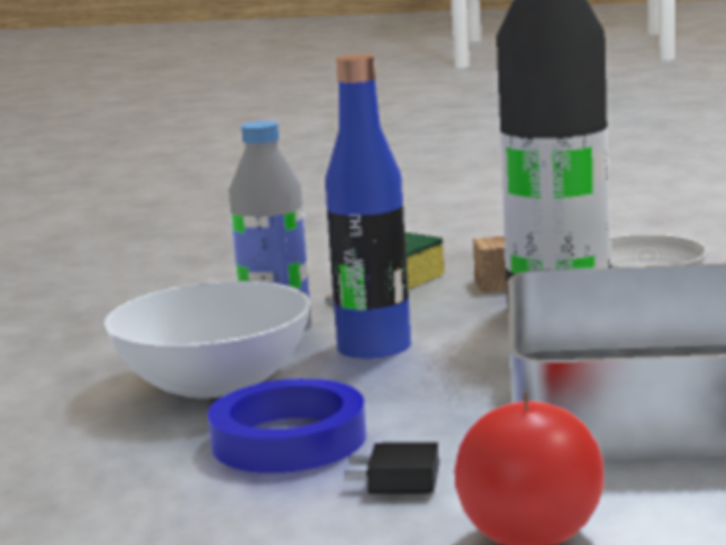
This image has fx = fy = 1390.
### distance camera the plug at <398, 467>
In centimetres, please. Number only.
84.7

### Which is further off, the bottle at <366, 223> or the surface at <349, 461>?
bottle at <366, 223>

### From where the camera is, is the surface at <347, 67> the more distant one compared to the surface at <73, 209>?
nope

### Relative to the camera, is the surface at <209, 174> nearer than the surface at <608, 351>?
nope

### Quick one: depth of the surface at <553, 260>, in centimetres? Number only.
111.3

### Distance of the plug at <398, 467> relative to the bottle at <366, 223>, in centimetres? Number only.
25.9

### How far from the surface at <608, 351> is the surface at <512, 170>, in centimetres? Number only.
16.8

